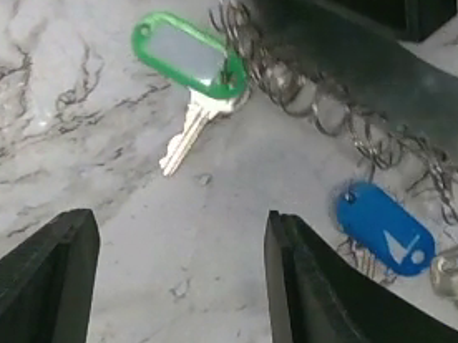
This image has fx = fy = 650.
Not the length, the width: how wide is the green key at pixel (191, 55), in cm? 2.3 cm.
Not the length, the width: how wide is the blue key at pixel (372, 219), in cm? 2.2 cm.
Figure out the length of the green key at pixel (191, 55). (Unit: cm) 5.0 cm.
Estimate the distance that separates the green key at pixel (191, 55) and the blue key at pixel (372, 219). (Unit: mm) 98 mm.
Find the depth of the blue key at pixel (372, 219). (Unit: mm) 262 mm.
